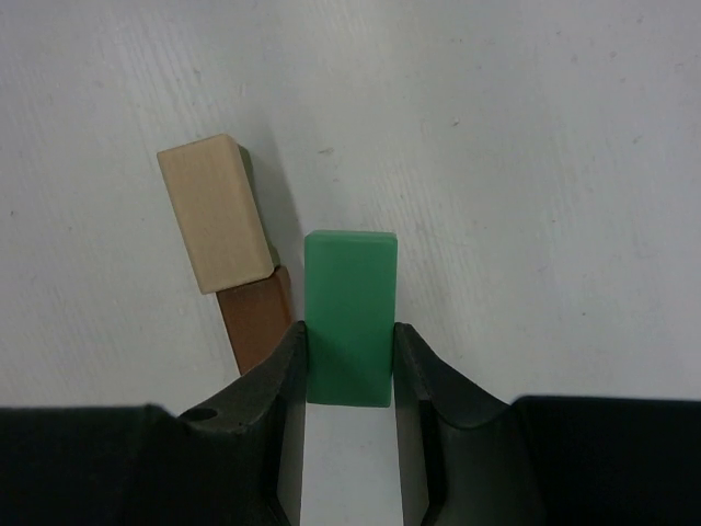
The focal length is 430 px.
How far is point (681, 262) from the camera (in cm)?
21.8
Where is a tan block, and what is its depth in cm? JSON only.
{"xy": [205, 180], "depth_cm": 16.6}
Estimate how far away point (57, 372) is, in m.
0.22
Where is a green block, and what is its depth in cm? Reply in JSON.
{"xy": [348, 265], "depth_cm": 13.7}
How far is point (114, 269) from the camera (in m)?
0.21
